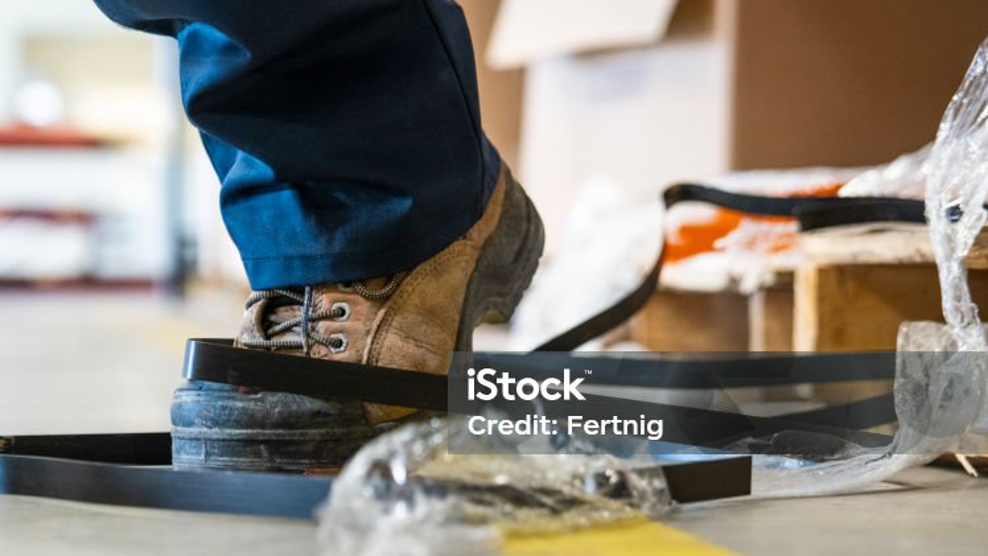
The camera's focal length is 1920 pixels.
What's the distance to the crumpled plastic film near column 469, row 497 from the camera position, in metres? 0.939 metres
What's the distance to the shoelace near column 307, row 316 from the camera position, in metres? 1.098 metres
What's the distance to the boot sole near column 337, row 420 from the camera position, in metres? 1.073 metres
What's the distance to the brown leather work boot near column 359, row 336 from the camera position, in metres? 1.084 metres
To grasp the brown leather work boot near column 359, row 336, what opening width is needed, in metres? 0.090 metres
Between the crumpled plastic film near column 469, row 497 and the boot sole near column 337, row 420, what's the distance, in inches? 5.9 inches
